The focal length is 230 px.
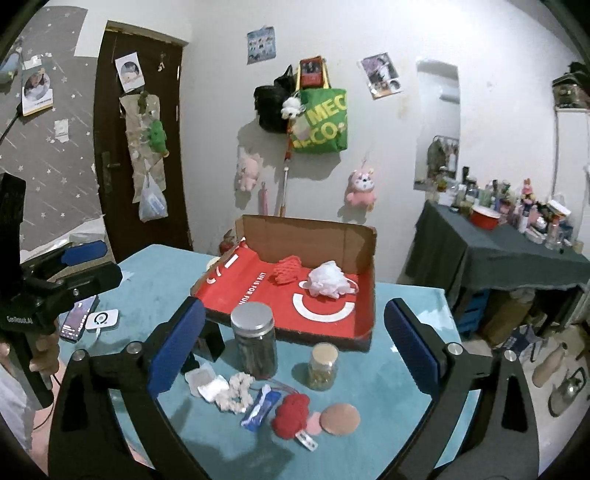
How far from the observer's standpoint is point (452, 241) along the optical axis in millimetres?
800

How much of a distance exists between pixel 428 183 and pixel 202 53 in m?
1.91

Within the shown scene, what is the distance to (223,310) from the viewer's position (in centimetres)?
44.9

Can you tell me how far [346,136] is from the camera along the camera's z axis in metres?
1.15

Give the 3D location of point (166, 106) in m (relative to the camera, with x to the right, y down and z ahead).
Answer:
(-0.974, -0.992, 1.356)

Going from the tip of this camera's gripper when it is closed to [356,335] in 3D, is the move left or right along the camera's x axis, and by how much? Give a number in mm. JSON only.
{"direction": "right", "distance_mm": 117}

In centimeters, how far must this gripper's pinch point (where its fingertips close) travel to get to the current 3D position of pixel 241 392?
24.4

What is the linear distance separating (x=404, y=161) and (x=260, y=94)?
0.93 meters

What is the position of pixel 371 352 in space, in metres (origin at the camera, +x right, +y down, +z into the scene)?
(0.141, 0.208, 0.352)

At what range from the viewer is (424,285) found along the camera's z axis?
109.5 cm

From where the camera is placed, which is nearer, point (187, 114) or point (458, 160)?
point (458, 160)

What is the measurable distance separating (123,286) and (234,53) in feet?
5.32

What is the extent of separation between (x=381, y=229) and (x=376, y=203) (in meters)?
0.18

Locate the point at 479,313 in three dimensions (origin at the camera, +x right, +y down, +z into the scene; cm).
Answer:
(112.5, 46.7, 96.6)

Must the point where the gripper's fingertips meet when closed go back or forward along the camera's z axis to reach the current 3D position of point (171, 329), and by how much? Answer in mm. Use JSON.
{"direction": "back", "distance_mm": 53}

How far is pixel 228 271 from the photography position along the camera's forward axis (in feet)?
1.79

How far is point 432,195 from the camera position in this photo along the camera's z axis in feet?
3.99

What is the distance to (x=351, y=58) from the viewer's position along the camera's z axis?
1054 millimetres

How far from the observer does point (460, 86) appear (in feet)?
2.94

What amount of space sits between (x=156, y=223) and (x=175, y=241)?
0.28 m

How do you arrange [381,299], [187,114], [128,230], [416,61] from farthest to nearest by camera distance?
[187,114] → [128,230] → [416,61] → [381,299]

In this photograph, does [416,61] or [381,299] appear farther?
[416,61]

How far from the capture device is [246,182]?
146.8 centimetres

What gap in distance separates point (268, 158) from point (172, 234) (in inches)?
39.19

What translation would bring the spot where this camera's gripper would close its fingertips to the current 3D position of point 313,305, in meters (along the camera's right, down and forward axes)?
(0.044, 0.113, 0.345)

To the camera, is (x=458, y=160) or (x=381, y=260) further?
(x=381, y=260)

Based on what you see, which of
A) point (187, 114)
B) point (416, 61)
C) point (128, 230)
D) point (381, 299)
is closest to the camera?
point (381, 299)
